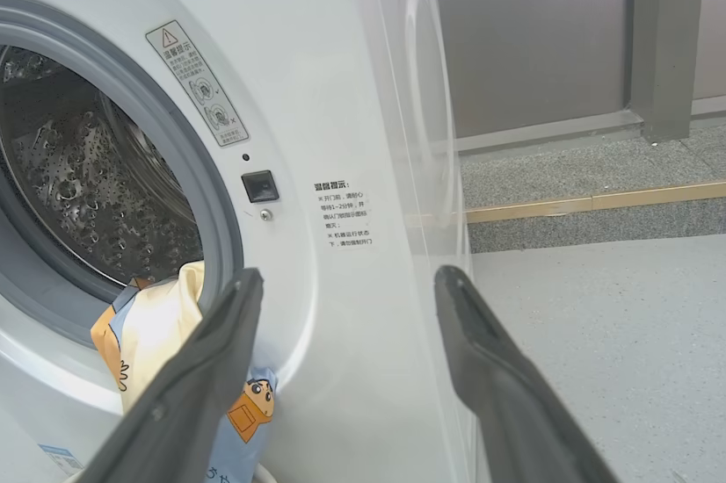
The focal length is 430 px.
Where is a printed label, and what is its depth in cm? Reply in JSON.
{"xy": [173, 46], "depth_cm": 26.9}
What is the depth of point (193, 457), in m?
0.068
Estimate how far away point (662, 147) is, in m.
0.989
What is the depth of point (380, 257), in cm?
29.1
